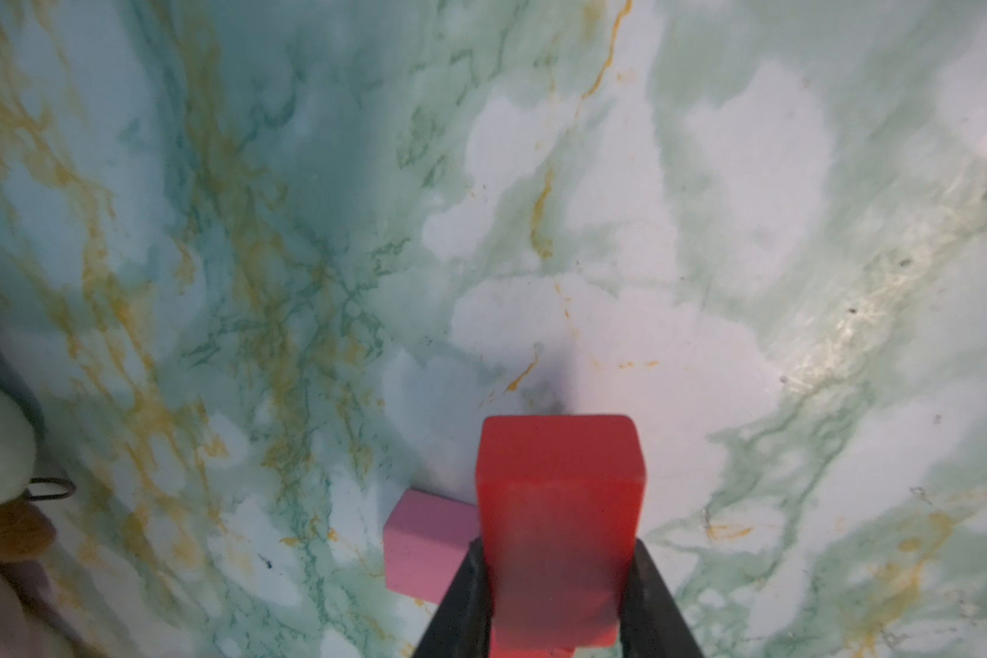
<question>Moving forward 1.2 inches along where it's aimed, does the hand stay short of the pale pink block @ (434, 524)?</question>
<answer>No.</answer>
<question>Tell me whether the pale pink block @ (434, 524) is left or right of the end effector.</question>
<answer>left</answer>
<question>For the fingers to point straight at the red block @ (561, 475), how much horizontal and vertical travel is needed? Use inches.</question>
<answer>right by 0.1 and up by 1.4</answer>
